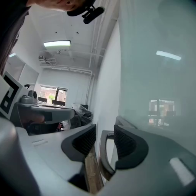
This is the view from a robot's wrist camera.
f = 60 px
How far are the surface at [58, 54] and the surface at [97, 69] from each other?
2.72 m or so.
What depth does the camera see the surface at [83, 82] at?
Looks like 3.29 m.
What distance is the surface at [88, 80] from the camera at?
Roughly 3.33 m from the viewpoint.
